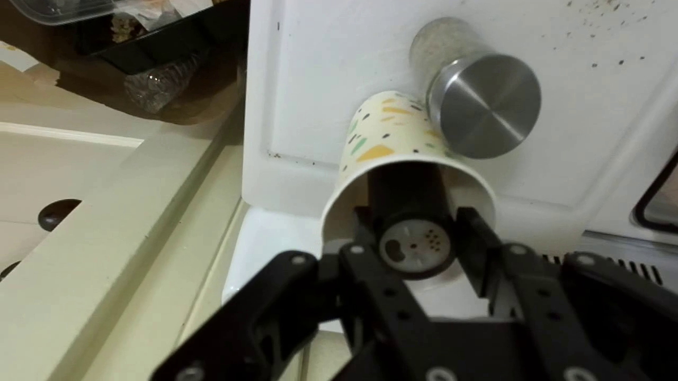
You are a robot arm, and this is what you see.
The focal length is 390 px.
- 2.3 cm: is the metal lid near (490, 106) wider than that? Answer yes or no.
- Yes
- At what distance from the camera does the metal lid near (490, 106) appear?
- Approximately 0.160 m
